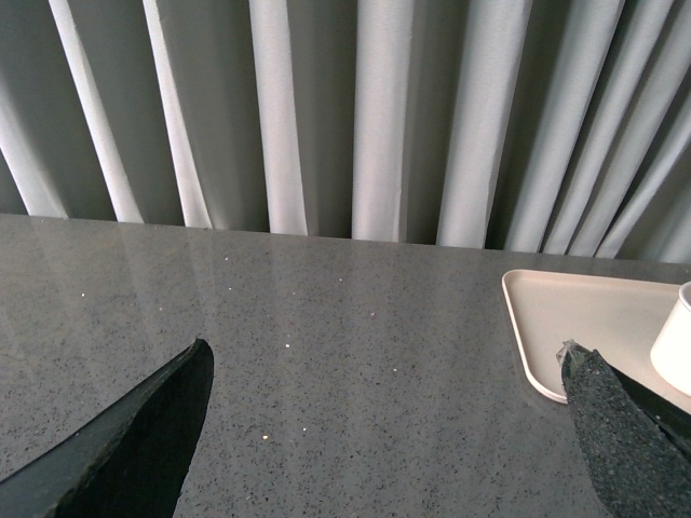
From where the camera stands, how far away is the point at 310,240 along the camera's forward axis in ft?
2.166

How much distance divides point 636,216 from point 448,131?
11.10 inches

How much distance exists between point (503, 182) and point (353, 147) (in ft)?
0.726

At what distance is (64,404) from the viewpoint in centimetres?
38.6

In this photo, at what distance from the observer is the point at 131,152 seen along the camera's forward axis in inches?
24.89

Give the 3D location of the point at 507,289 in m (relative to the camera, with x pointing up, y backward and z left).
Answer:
(-0.031, -0.548, -0.208)

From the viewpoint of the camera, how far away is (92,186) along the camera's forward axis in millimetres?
713

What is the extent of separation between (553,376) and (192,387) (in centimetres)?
41.9

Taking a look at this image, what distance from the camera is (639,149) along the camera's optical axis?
524 mm

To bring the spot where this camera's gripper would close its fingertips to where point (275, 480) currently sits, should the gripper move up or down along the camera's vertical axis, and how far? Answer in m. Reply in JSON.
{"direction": "down", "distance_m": 0.143}

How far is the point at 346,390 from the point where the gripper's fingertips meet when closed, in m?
0.317

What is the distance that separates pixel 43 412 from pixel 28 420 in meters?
0.012

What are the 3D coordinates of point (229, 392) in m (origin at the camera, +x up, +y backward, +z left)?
(-0.118, -0.398, 0.106)

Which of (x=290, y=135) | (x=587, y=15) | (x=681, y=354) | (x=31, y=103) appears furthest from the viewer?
(x=31, y=103)

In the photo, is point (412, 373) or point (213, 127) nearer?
point (412, 373)

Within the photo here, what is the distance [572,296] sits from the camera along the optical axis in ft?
1.783

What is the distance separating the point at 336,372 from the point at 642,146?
0.460 meters

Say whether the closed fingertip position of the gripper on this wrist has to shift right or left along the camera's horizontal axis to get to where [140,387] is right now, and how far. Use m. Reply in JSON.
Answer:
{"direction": "left", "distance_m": 0.047}

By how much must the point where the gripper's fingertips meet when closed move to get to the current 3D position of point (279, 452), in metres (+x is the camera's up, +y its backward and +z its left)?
(-0.130, -0.244, 0.062)

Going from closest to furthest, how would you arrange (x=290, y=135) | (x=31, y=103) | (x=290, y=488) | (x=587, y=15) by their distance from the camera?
(x=290, y=488) < (x=587, y=15) < (x=290, y=135) < (x=31, y=103)

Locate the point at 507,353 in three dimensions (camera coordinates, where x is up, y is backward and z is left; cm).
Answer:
(-9.3, -45.0, -17.1)

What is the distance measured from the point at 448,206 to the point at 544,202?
128 millimetres

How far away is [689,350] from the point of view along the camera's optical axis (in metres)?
0.381

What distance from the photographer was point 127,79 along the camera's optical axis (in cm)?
58.3

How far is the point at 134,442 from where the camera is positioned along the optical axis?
2.71 inches

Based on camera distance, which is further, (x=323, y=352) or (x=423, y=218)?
(x=423, y=218)
